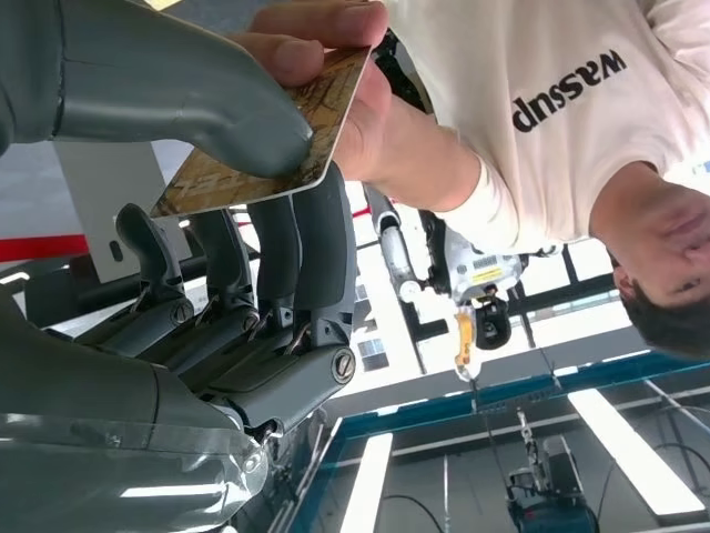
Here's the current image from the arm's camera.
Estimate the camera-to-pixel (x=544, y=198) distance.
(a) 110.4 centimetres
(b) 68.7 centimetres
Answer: (b)
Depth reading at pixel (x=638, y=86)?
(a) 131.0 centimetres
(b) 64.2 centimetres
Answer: (b)
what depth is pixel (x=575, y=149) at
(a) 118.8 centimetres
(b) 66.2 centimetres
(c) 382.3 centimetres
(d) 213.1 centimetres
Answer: (b)
